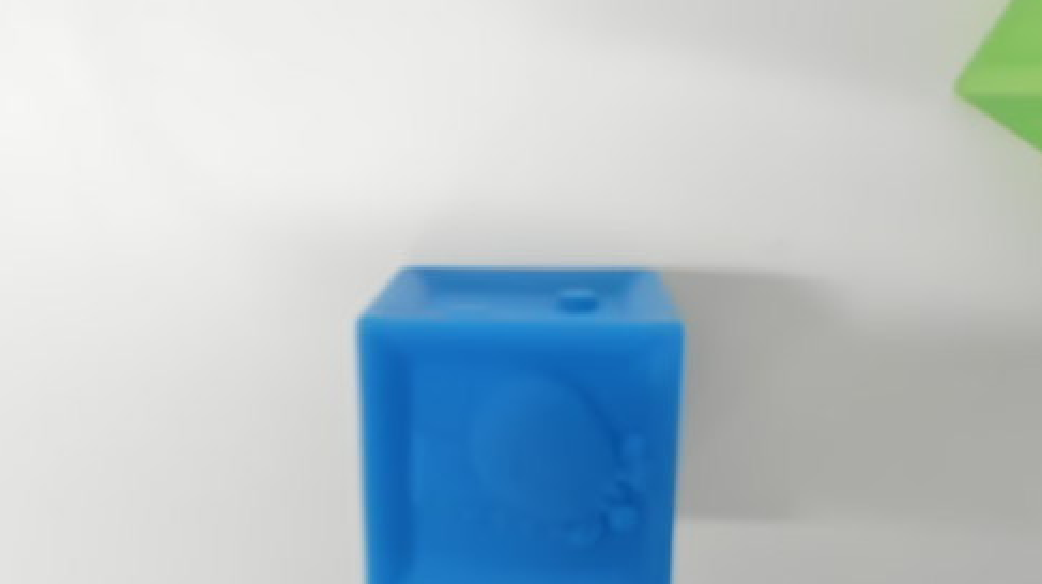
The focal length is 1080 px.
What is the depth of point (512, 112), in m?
0.217
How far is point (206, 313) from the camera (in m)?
0.229
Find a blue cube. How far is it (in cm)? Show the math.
Position in the image: (518, 390)
Edge pixels: (364, 439), (677, 439)
Span in the image = 677 − 364 = 313 px
Actual span ≈ 5.4 cm
Distance = focal length × actual span / span in the image = 1080 × 5.4 / 313 = 18.6 cm
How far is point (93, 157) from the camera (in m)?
0.220
